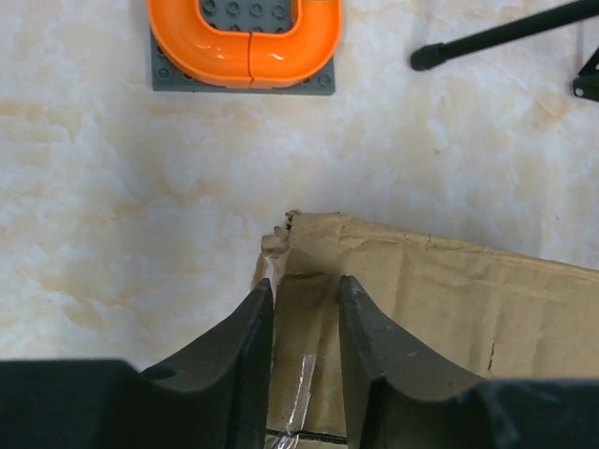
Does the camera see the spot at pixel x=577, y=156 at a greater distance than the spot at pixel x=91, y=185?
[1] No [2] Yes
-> [2] Yes
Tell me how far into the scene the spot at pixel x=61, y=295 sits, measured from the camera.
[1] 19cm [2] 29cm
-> [2] 29cm
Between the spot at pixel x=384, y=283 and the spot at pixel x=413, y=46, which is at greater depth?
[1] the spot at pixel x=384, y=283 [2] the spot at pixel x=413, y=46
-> [2] the spot at pixel x=413, y=46
